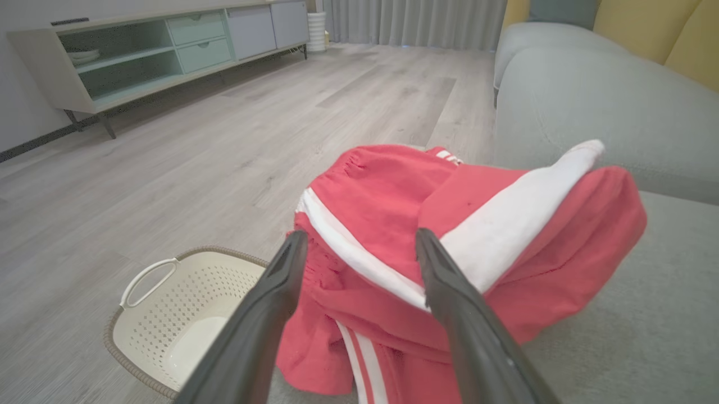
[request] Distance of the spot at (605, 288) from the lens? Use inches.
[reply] Close to 7.9in.
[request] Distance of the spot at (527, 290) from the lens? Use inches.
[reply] Close to 6.0in.
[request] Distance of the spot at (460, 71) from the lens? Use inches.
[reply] Close to 88.4in.
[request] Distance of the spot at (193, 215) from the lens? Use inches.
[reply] Close to 34.4in.
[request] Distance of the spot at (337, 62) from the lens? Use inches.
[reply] Close to 100.5in.
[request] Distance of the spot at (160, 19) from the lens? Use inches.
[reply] Close to 55.5in.
